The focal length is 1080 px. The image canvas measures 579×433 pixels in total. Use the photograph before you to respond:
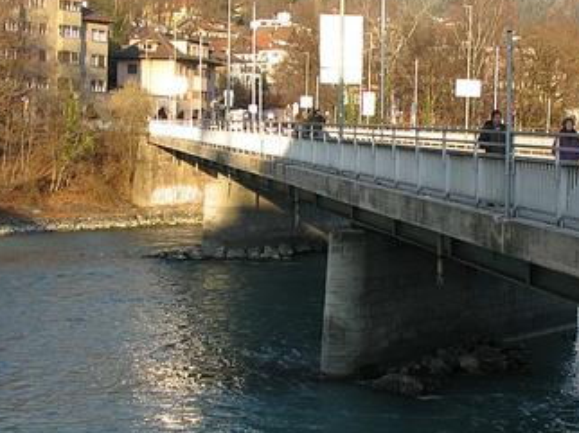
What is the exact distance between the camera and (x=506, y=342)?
2618cm

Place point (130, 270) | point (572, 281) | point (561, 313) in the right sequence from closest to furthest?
point (572, 281) < point (561, 313) < point (130, 270)

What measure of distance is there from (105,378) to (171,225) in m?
35.2

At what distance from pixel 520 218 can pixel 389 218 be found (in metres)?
7.51

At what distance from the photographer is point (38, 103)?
6540 centimetres

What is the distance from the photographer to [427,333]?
25104 millimetres

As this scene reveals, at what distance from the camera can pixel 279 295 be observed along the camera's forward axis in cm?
3601

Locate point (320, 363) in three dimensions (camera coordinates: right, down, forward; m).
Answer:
(0.71, 3.33, 24.44)

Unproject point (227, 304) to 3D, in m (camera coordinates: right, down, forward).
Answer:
(-1.92, 2.75, 33.97)

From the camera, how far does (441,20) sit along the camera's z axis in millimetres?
72688

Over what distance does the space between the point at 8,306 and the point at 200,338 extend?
22.8ft

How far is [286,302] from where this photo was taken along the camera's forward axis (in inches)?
1360

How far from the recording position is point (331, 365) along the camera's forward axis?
23.8 metres

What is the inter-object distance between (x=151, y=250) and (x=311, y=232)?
22.9ft

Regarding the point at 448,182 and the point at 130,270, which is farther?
the point at 130,270

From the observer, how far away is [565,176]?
1374 cm

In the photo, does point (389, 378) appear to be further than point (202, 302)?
No

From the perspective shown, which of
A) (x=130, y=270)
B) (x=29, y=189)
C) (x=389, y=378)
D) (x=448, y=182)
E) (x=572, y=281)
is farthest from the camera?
(x=29, y=189)

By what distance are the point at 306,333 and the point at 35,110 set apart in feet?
129

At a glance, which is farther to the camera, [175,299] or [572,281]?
[175,299]

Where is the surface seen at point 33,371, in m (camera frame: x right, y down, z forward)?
(-5.59, 3.39, 24.14)

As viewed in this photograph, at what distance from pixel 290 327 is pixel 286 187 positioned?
6735 mm

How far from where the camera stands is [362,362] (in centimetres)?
2379
